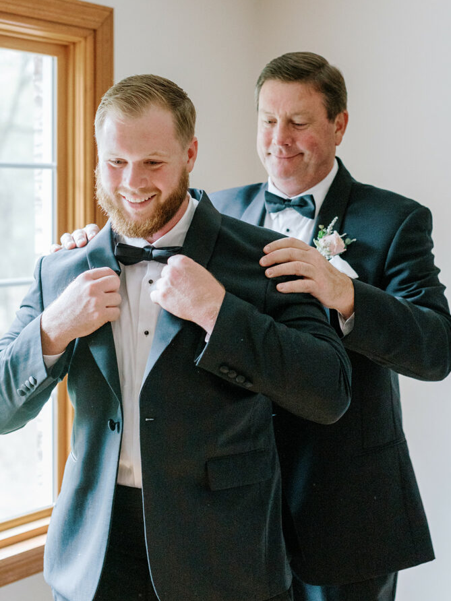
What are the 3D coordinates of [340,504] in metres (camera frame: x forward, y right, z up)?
(1.96, 0.30, -0.53)

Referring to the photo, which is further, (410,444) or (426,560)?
(410,444)

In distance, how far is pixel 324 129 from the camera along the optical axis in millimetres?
2190

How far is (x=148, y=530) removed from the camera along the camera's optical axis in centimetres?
149

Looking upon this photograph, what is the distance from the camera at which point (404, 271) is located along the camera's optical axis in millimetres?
2006

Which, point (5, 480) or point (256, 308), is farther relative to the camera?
point (5, 480)

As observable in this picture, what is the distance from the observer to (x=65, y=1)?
2.73 metres

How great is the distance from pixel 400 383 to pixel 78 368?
2.06 meters

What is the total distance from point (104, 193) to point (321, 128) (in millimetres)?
829

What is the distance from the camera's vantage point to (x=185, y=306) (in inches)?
57.2

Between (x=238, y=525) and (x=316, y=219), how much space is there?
36.9 inches

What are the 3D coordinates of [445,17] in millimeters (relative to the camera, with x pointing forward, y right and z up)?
(3064, 907, 1167)

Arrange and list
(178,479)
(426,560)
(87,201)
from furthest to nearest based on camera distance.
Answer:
(87,201)
(426,560)
(178,479)

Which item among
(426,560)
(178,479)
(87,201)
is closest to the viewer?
(178,479)

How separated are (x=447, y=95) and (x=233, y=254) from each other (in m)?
1.87

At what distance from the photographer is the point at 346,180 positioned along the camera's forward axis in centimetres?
219

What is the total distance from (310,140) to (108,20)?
4.01ft

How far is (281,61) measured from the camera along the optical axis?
217 cm

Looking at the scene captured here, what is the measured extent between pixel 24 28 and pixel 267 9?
1477mm

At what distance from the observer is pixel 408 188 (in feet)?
10.7

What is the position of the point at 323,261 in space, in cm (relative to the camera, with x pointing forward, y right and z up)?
(169, 22, 9)

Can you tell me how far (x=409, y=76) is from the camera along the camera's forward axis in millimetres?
3217
